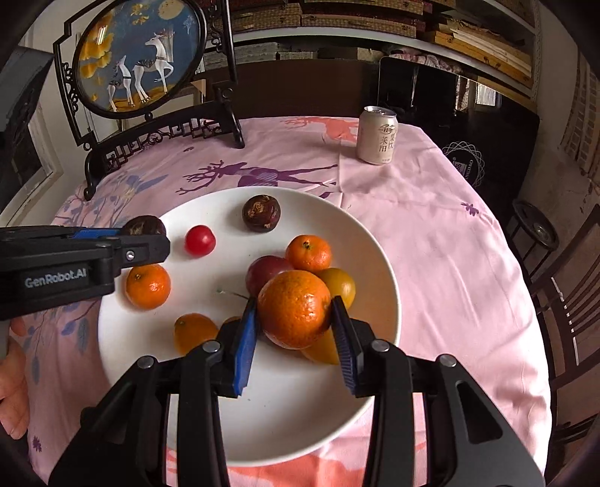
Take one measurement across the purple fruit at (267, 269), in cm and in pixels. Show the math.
True size ≈ 3.6 cm
Edge pixels: (246, 286), (283, 257)
Size in the image = √((283 − 246)² + (286 − 257)²) = 47 px
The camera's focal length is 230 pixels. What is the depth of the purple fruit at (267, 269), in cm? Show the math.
Distance = focal length × true size / size in the image = 230 × 3.6 / 47 = 17.6 cm
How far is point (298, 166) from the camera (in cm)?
34.1
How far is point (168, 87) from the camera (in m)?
0.334
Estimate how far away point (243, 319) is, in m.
0.099
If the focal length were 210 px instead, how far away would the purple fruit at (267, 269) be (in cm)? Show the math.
Distance = focal length × true size / size in the image = 210 × 3.6 / 47 = 16.1 cm
